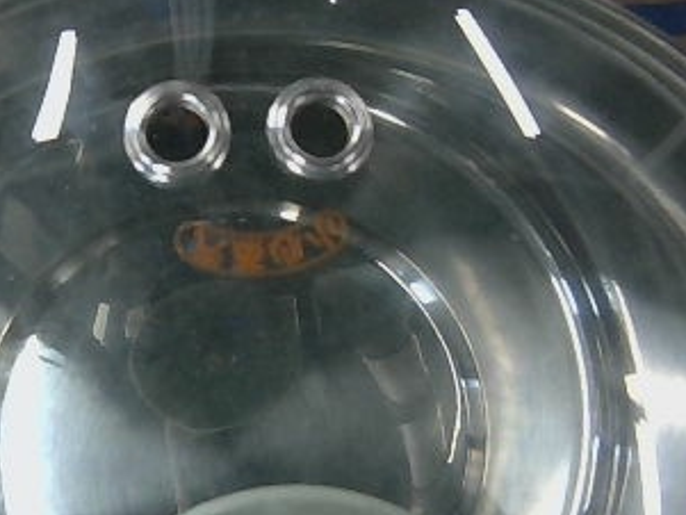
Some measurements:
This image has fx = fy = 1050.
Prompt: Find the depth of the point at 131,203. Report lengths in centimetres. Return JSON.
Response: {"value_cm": 23.8}

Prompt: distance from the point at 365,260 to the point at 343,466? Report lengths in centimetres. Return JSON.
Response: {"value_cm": 5.3}

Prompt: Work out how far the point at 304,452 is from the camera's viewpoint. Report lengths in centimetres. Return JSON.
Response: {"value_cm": 26.5}

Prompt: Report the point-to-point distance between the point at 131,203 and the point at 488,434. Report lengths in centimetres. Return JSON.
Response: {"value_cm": 10.9}

